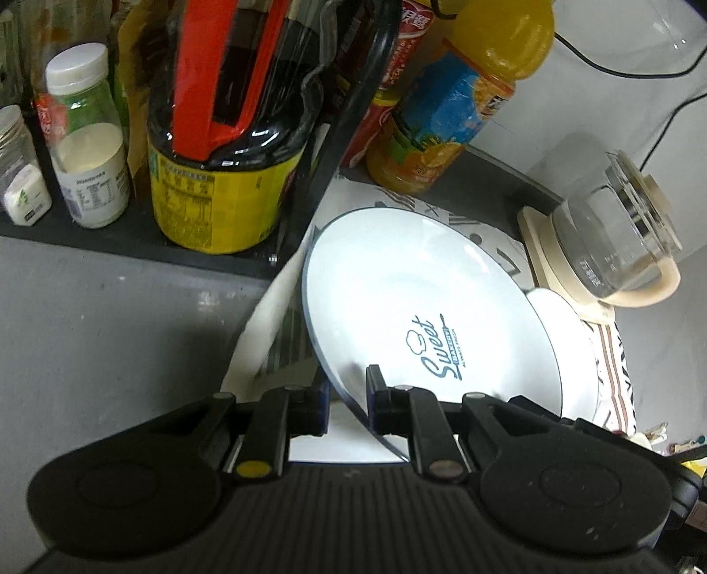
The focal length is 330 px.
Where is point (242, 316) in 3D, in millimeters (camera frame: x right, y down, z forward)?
(-76, 15, 223)

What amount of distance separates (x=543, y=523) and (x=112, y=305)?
0.249 m

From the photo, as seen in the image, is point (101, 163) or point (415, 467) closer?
point (415, 467)

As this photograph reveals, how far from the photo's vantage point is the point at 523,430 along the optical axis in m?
0.078

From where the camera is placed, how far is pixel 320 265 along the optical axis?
0.590 ft

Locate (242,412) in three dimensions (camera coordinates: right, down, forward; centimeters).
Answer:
(-3.3, 3.6, 9.2)

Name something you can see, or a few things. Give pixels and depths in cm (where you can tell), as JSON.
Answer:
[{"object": "yellow-labelled sauce jug", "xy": [221, 186], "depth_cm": 15.3}, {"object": "white-capped jar", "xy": [89, 146], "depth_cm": 14.2}, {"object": "dark wire rack", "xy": [133, 239]}]

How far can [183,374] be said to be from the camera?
190 millimetres

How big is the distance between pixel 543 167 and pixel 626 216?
0.546 feet

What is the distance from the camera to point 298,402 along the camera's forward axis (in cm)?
10.4

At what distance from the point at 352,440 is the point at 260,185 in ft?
0.522

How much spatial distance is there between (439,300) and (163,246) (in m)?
0.192

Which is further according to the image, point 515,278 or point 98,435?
point 515,278

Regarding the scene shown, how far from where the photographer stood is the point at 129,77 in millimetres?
126

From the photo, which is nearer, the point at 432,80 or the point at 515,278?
the point at 432,80

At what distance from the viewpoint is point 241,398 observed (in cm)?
18.0

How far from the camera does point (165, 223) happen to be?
18.5 cm

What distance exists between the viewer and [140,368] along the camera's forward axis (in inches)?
7.04
